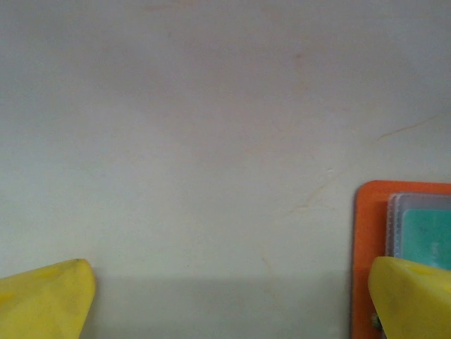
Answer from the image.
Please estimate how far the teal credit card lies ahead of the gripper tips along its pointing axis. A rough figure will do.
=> Looks like 11 mm.
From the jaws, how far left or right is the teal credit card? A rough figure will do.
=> Close to 71 mm to the right.
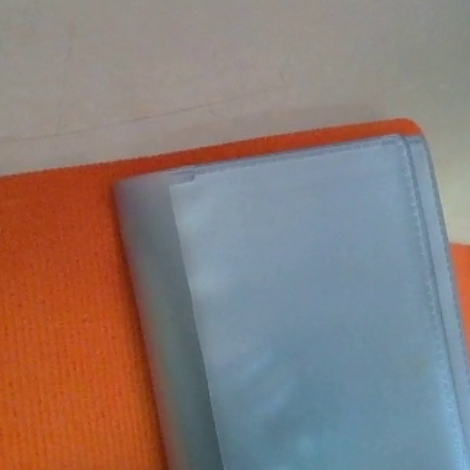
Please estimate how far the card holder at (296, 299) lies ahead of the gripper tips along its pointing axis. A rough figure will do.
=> Looks like 28 mm.
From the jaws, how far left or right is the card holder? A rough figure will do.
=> Close to 21 mm to the right.
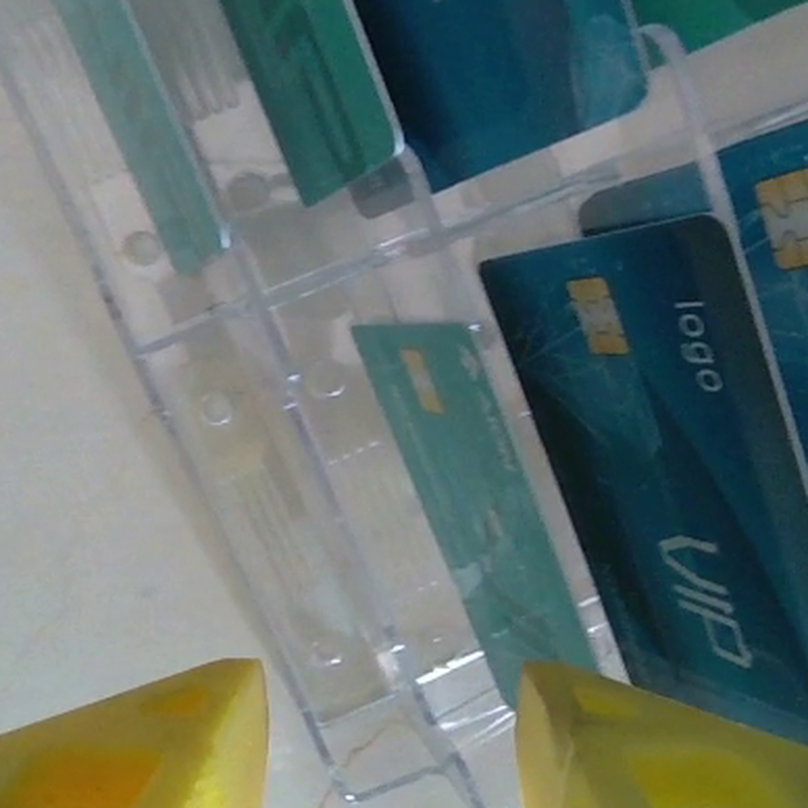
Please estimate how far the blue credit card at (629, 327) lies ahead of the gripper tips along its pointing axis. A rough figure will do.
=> Looks like 33 mm.
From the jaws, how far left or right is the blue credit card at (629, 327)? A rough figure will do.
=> Close to 31 mm to the right.
